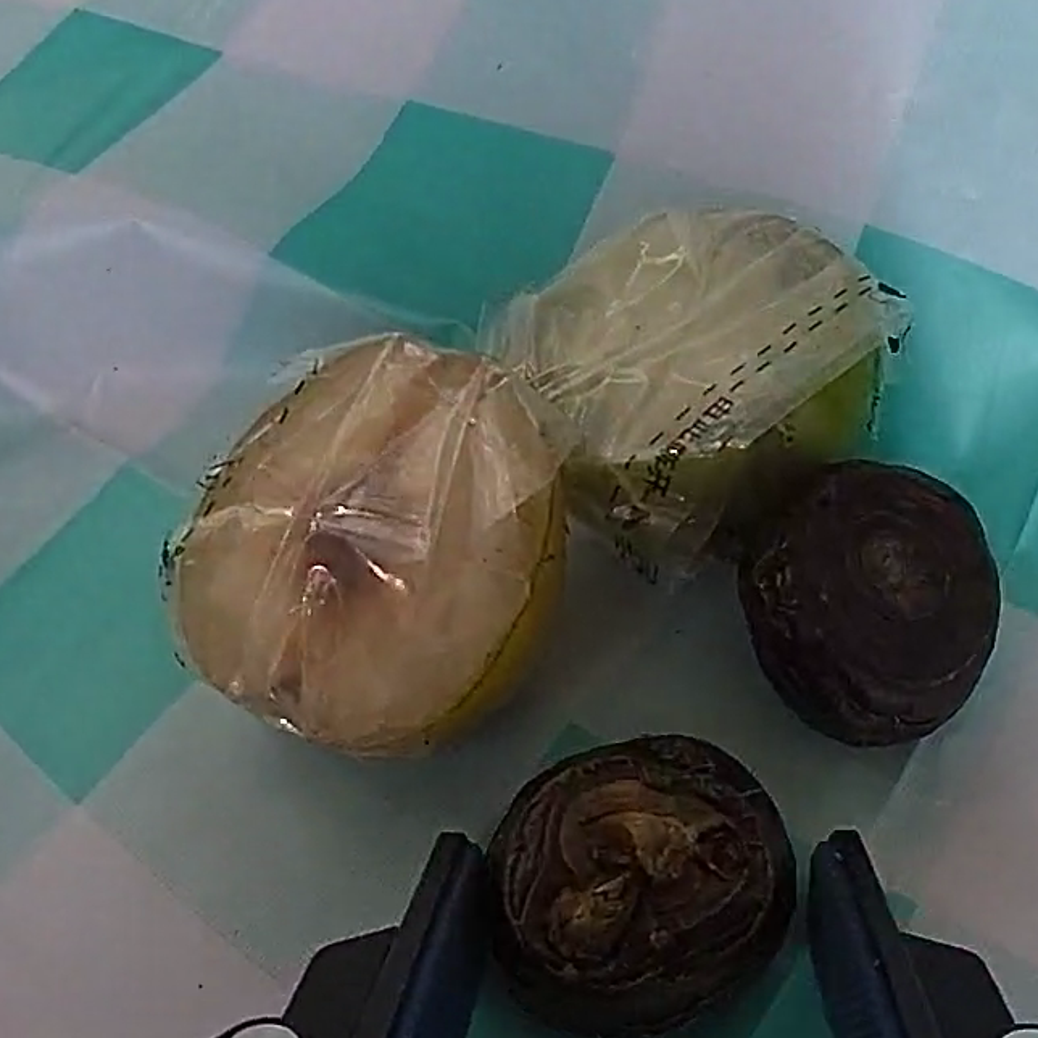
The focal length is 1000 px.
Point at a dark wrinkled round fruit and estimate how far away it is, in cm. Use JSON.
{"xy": [869, 602], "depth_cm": 13.3}
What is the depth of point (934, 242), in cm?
16.4
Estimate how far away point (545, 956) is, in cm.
10.9
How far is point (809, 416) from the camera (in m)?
0.138
